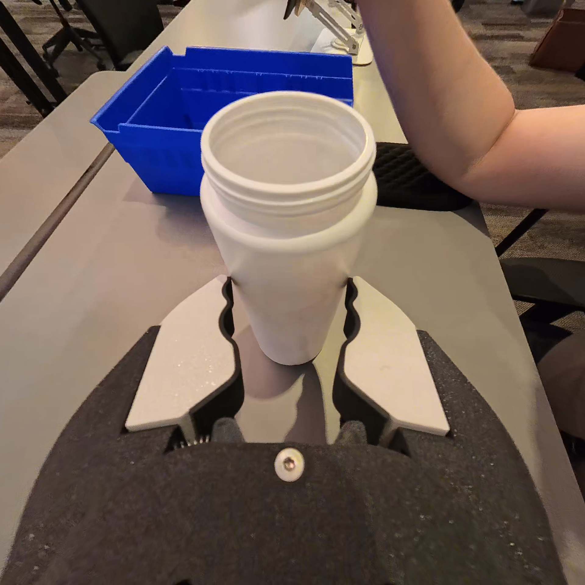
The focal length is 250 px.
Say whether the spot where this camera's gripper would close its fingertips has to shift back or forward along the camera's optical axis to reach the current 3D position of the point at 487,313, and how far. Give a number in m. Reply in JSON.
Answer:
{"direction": "forward", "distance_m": 0.127}

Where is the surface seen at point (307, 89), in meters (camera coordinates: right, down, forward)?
(0.023, -0.318, 0.385)

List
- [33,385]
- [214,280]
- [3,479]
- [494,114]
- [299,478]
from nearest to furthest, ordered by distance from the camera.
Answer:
[299,478]
[214,280]
[3,479]
[33,385]
[494,114]

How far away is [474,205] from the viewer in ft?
1.151

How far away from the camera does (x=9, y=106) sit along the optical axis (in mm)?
1887

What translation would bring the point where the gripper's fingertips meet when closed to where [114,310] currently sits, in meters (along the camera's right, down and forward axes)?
(-0.199, 0.028, 0.130)

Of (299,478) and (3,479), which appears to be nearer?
(299,478)

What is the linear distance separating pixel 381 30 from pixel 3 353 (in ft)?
1.633

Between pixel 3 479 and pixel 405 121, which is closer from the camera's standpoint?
pixel 3 479

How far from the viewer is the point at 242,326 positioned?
265 millimetres

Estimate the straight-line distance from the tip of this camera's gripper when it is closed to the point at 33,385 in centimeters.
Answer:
28.4

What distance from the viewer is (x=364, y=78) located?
0.543 metres

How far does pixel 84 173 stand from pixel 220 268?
305mm

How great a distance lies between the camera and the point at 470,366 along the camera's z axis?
0.244 m

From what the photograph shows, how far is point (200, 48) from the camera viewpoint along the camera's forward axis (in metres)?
0.365

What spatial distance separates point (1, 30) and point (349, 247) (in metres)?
4.541

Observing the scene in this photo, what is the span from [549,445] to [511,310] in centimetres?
13.0

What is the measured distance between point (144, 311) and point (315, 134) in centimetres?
25.8

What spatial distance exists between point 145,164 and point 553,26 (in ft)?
10.706

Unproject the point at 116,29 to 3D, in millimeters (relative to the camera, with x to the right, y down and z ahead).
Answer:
(-623, -930, 868)

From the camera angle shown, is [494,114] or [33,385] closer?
[33,385]

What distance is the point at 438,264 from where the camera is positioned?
0.993 ft

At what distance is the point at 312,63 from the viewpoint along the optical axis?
0.361 m

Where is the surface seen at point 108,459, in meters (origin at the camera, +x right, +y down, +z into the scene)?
(-0.039, 0.036, 0.053)

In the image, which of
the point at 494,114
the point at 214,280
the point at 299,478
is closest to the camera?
the point at 299,478

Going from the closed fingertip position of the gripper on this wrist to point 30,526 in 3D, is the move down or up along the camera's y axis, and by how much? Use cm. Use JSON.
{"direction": "down", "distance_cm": 5.0}

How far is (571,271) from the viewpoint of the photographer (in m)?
0.412
